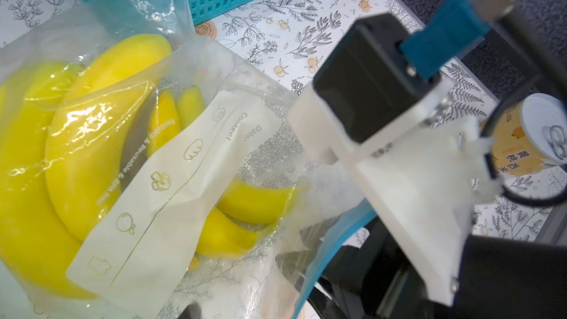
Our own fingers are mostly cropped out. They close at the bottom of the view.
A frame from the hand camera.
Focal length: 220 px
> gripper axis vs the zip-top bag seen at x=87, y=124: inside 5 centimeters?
nope
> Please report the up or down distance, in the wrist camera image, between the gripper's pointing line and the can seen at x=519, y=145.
up: 1.9 centimeters
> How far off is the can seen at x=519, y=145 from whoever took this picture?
23.4 centimeters
